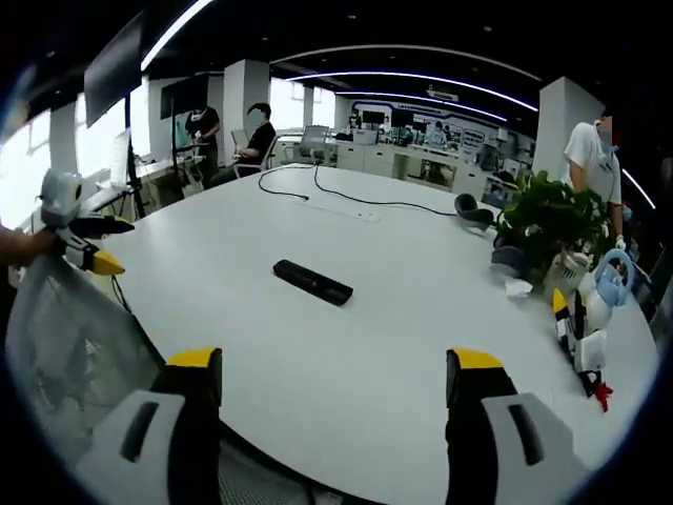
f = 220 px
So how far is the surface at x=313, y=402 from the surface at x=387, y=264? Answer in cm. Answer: 30.6 cm
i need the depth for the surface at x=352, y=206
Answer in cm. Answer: 70.6 cm
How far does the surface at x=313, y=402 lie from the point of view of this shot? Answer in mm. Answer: 209 mm
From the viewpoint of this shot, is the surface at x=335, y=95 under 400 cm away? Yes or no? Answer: No
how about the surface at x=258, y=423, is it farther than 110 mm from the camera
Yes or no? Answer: Yes
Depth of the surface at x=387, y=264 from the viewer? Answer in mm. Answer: 444 mm
